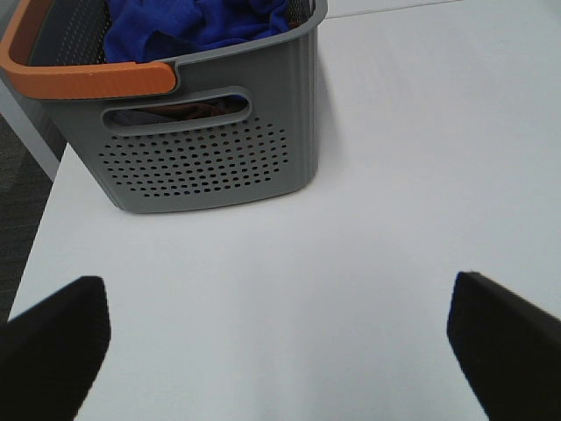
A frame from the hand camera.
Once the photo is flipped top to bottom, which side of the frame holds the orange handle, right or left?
Left.
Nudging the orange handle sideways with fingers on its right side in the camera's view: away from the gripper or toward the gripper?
Away from the gripper.
